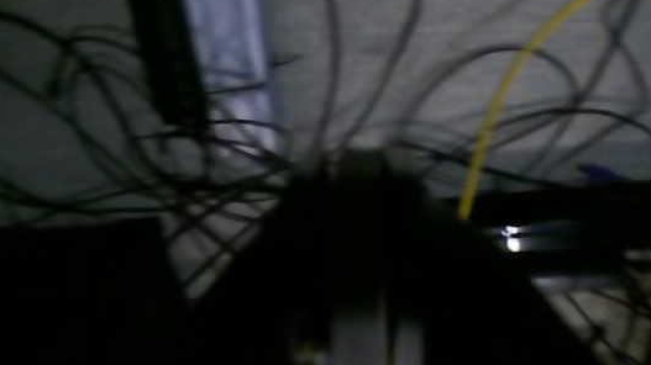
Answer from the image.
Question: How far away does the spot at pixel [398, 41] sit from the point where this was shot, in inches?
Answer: ~25.0 in

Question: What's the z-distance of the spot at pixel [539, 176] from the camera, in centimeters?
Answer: ~73.5 cm

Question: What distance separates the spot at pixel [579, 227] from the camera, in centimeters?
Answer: ~72.6 cm

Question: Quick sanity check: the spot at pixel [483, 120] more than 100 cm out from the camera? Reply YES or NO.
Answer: NO

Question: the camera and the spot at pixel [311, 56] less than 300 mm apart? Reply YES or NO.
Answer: NO

